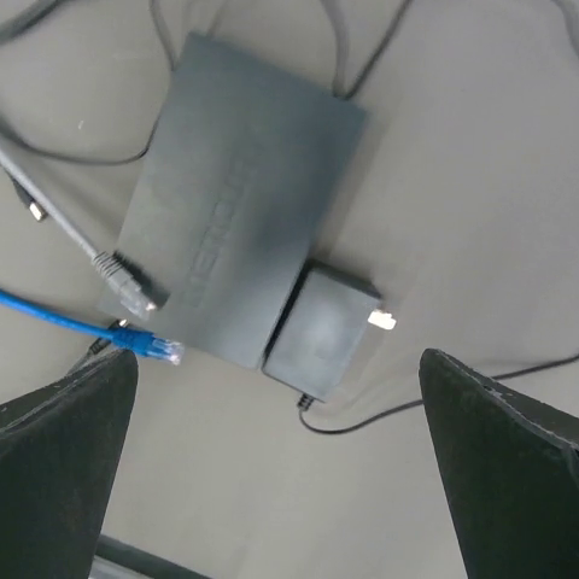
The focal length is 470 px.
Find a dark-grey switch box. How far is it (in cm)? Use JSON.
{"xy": [253, 145], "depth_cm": 24.3}
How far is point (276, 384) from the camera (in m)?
0.309
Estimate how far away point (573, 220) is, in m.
0.284
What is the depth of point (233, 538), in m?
0.343
